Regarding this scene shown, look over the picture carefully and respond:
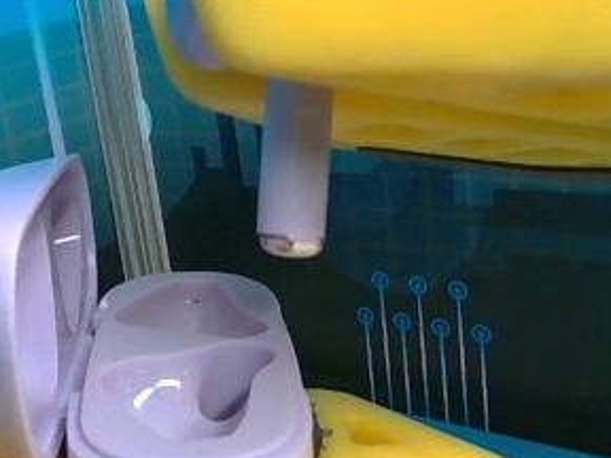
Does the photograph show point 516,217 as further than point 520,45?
Yes

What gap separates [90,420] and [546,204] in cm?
66.7

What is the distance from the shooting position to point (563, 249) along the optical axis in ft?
2.31

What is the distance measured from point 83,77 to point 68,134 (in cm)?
6.4

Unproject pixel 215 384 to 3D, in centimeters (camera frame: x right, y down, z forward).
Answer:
(-0.8, 1.3, 7.3)

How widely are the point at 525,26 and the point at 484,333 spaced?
2.410 feet

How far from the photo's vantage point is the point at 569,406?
753 mm

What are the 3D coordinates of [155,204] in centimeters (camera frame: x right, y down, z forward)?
(-16.3, -2.7, 88.9)

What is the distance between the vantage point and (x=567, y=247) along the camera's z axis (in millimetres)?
701

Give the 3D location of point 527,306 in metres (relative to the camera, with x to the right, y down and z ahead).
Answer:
(0.183, 0.063, 0.738)

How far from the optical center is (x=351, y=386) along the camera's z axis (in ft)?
2.83

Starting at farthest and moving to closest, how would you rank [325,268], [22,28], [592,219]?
[325,268] → [22,28] → [592,219]

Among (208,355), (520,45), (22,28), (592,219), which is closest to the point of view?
(520,45)

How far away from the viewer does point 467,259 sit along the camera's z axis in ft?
2.46

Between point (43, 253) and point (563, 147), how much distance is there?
5.1 centimetres

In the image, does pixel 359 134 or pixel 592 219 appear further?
pixel 592 219

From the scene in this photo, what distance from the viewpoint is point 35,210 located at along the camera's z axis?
0.07 metres

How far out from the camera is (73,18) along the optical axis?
80.7 centimetres

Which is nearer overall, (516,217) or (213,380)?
(213,380)

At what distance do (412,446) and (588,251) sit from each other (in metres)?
0.66

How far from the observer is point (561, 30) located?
5.2 cm

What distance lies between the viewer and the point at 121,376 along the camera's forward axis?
0.227 feet

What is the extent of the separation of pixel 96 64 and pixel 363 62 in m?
0.82
